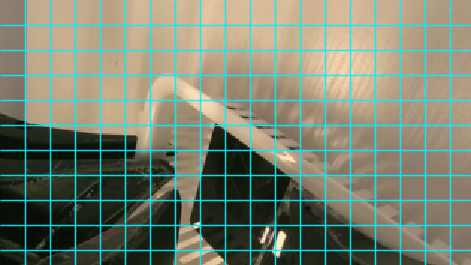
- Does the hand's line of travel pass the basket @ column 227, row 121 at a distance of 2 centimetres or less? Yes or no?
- no
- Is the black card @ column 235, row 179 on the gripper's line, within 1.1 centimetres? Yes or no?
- no
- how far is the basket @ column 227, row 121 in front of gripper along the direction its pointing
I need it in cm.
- approximately 1 centimetre
